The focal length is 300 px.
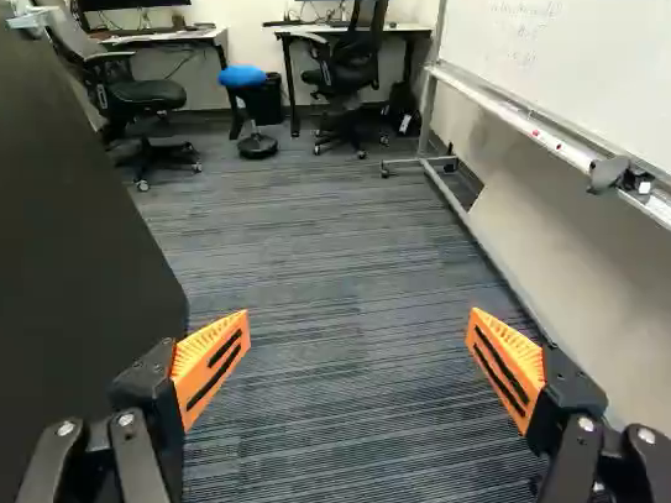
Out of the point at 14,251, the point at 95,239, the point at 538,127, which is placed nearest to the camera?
the point at 14,251

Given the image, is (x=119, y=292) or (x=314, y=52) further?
(x=314, y=52)

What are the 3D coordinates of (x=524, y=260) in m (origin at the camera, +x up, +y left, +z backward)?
(-0.036, -0.820, -1.233)

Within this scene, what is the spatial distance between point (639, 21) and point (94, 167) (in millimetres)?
1354

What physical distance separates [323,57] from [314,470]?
2.234 m

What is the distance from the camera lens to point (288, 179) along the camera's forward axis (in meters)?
2.112

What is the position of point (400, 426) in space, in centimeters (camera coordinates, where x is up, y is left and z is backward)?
(-54.9, -20.5, -90.8)

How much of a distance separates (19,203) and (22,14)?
390 millimetres

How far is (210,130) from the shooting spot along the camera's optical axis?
9.467 feet

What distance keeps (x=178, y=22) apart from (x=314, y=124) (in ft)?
4.425

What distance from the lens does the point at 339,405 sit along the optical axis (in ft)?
3.163

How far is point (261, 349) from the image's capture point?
113.2cm

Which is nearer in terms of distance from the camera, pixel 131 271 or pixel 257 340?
pixel 131 271

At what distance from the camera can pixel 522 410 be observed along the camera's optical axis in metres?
0.120

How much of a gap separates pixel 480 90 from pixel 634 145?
76.7 cm

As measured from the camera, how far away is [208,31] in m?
2.380

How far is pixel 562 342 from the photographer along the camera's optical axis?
102.6 centimetres

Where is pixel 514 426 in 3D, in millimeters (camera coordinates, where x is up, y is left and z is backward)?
(-550, -561, -884)

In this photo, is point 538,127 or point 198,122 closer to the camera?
point 538,127

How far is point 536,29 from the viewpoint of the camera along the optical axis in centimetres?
90.9

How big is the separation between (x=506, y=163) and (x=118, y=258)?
5.153ft

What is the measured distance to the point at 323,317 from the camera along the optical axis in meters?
1.226

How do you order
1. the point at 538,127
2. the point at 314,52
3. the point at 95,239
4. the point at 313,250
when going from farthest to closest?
the point at 314,52 → the point at 313,250 → the point at 538,127 → the point at 95,239
